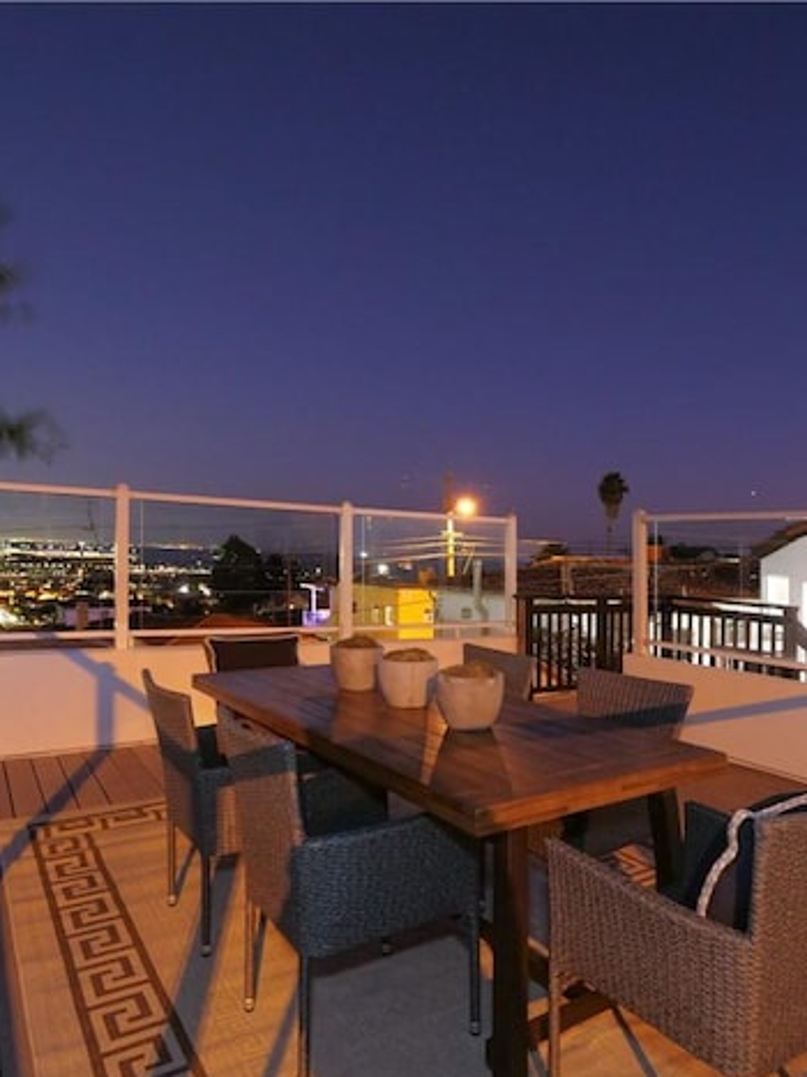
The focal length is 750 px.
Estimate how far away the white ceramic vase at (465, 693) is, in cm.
231.1
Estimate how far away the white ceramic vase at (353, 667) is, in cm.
296.3
